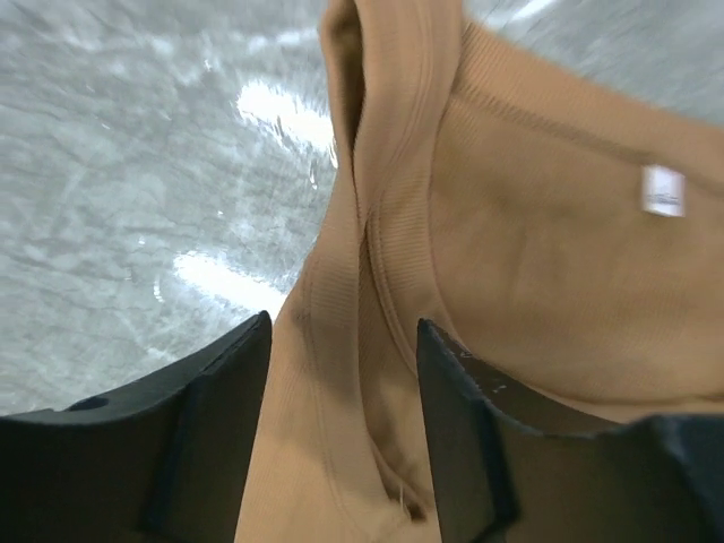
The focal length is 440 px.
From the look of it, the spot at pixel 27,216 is 18 centimetres from the camera.
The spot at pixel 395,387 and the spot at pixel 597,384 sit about 8 centimetres from each other.
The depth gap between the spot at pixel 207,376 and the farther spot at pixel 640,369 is 7 centimetres.
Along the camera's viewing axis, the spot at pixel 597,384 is 17 centimetres out.
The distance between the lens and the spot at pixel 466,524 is 8 centimetres.
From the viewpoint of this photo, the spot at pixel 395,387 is 18 centimetres away.
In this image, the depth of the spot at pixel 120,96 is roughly 17 centimetres.
